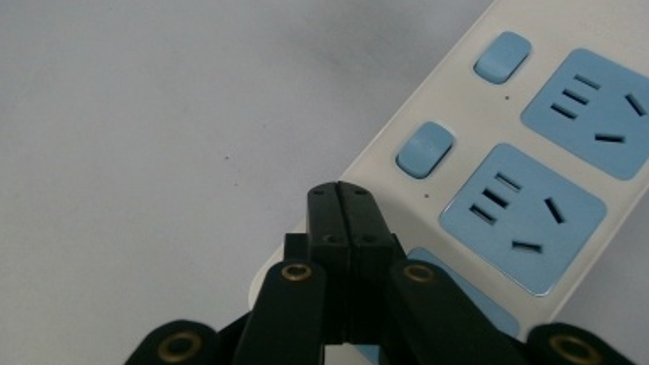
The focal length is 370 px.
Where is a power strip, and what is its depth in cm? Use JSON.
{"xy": [506, 168], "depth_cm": 11.0}
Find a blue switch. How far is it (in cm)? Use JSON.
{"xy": [501, 58], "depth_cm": 12.0}
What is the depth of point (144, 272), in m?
0.151
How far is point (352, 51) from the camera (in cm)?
16.5
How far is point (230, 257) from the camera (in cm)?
14.6
